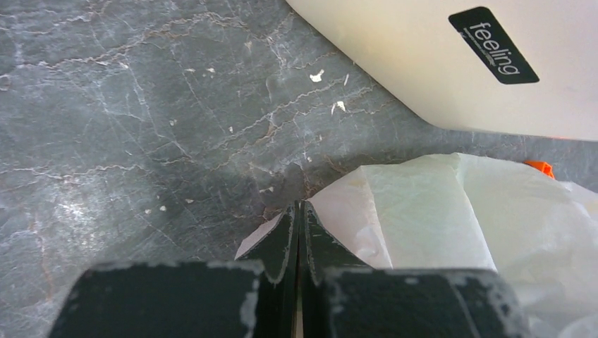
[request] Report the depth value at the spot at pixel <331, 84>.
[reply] About 19.7 cm.
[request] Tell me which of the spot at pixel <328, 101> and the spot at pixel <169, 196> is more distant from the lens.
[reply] The spot at pixel <328, 101>.
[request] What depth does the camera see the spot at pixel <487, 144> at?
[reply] About 28.0 cm.
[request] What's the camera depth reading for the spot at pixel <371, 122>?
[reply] About 21.5 cm.
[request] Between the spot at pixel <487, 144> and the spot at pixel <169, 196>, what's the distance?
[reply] About 27.1 cm.
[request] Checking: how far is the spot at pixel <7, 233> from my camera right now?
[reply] About 13.1 cm.
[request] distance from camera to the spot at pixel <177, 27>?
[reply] About 15.3 cm.
